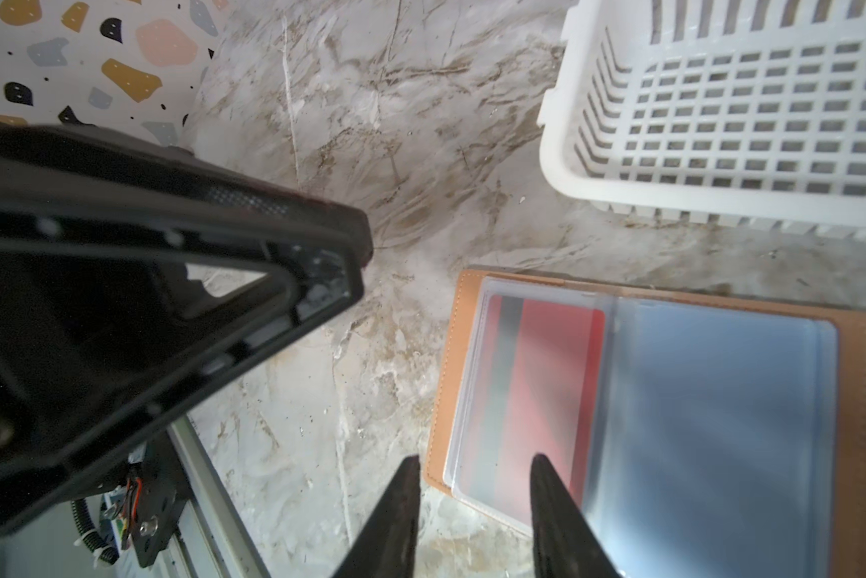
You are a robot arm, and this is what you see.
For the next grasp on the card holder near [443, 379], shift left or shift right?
left
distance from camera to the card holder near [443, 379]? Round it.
0.18 m
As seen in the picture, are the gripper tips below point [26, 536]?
no
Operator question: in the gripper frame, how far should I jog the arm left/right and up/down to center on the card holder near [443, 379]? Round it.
left: 0.02 m, down: 0.03 m
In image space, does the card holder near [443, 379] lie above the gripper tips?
yes
